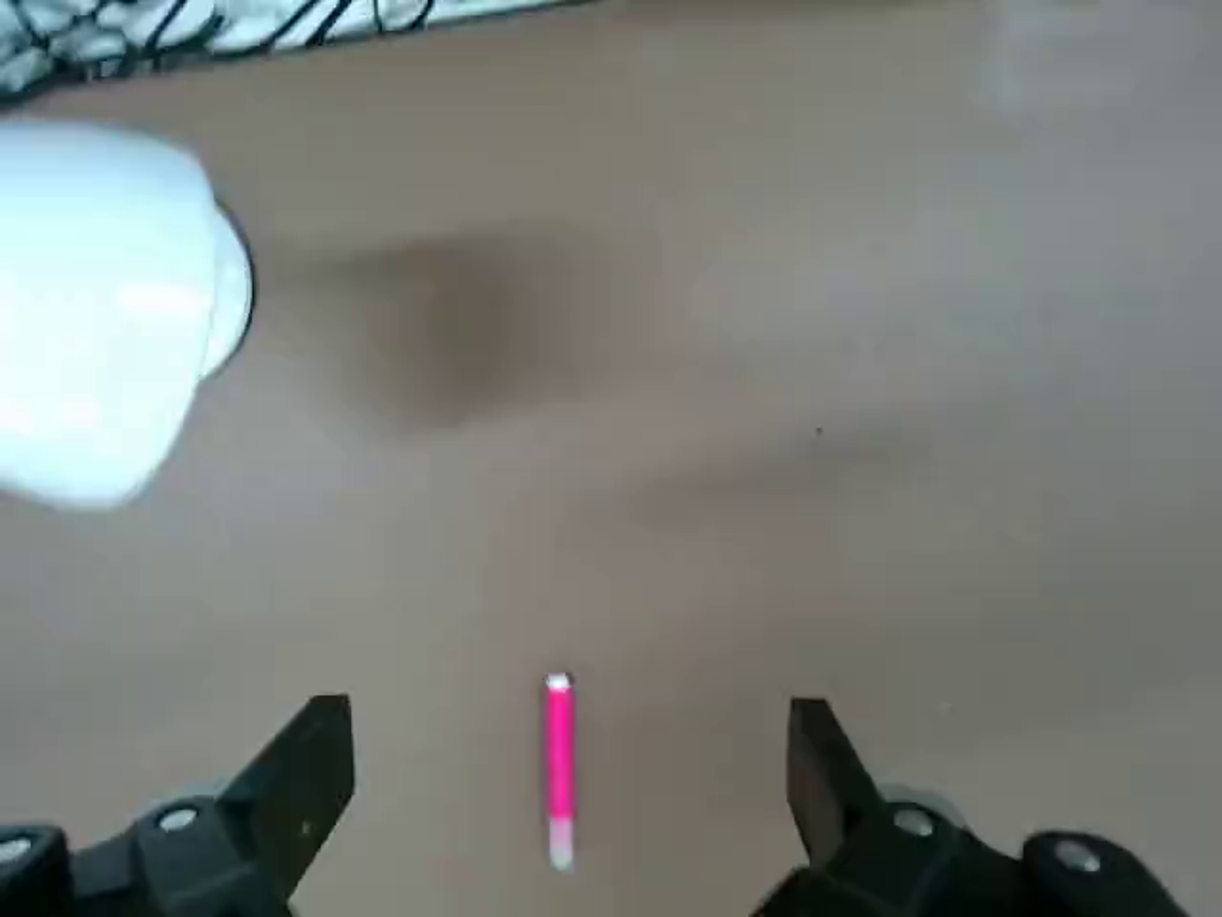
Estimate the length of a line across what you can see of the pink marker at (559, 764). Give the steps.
Physical span ≈ 13.9 cm
Edges: (557, 673), (562, 870)
Apparent span = √((562 - 557)² + (870 - 673)²) = 197 px
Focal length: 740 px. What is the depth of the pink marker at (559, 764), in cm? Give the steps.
Depth = focal length · physical span / apparent span = 740 · 13.9 / 197 = 52.2 cm
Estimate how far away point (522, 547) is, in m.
0.490
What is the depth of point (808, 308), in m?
0.497
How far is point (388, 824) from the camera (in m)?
0.496
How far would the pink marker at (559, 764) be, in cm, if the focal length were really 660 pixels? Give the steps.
Depth = focal length · physical span / apparent span = 660 · 13.9 / 197 = 46.6 cm
